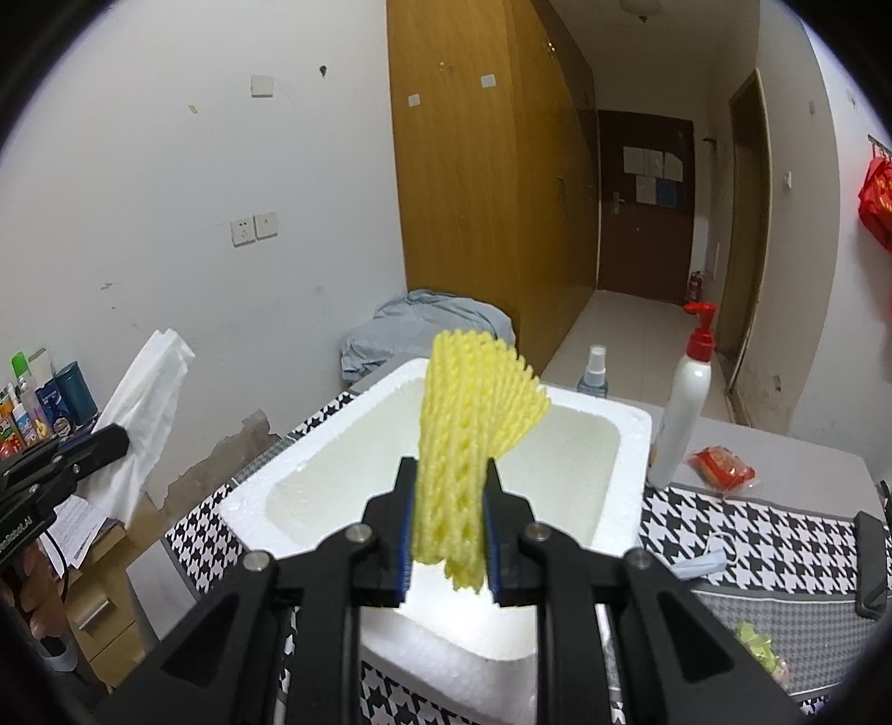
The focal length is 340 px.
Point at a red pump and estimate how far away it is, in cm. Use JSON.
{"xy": [683, 413], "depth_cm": 26.6}
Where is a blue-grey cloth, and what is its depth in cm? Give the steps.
Location: (424, 329)
Edges: (340, 347), (499, 309)
Size in the image = √((499 - 340)² + (347 - 309)²) = 163 px
Physical size ≈ 68.3 cm
Depth = focal length × physical size / size in the image = 340 × 68.3 / 163 = 142.5 cm
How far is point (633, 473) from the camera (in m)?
0.141
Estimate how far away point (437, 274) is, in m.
1.556
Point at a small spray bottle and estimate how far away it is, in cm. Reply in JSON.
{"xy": [592, 374], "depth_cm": 33.8}
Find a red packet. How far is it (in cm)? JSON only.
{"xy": [722, 466], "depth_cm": 29.1}
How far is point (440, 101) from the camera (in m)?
1.096
